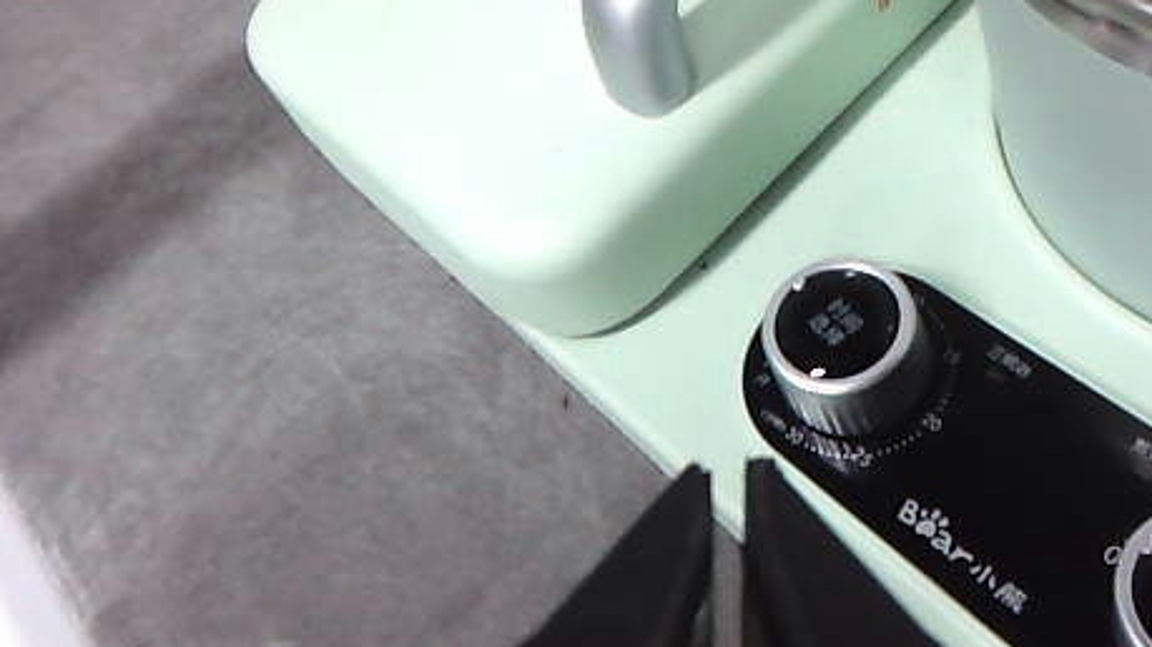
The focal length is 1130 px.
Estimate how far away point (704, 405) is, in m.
0.26
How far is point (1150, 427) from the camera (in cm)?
22.3
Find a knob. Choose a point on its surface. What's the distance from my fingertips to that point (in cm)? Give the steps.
Where the fingertips would meet: at (731, 501), depth ≈ 12.3 cm
Knob: at (844, 339), depth ≈ 23.2 cm
Ahead = object depth − fingertip depth = 23.2 − 12.3 = 10.9 cm
Right of the fingertips ≈ 2.4 cm
Down from the fingertips ≈ -0.7 cm
Total distance = √(ahead² + right² + down²) = √(10.9² + 2.4² + (-0.7)²) = 11.2 cm
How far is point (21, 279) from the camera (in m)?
0.44
